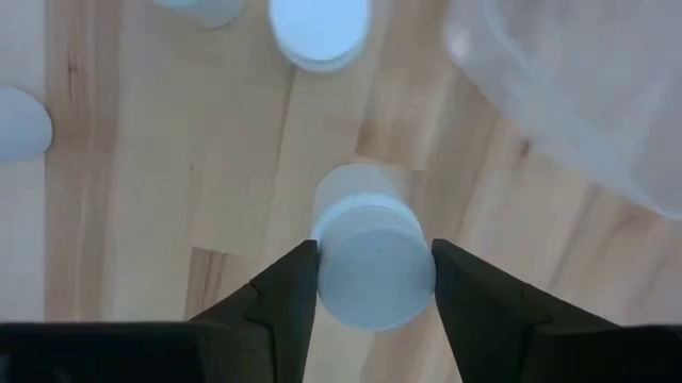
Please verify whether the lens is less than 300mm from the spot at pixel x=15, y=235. yes
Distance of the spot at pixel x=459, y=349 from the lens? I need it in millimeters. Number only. 85
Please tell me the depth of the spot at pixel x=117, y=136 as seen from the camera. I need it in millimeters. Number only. 199
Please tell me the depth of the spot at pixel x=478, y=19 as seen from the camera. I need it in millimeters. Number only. 190
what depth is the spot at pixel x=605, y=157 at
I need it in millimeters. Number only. 216
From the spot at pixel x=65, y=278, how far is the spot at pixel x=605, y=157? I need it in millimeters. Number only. 356
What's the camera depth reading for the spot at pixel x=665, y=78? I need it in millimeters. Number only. 204
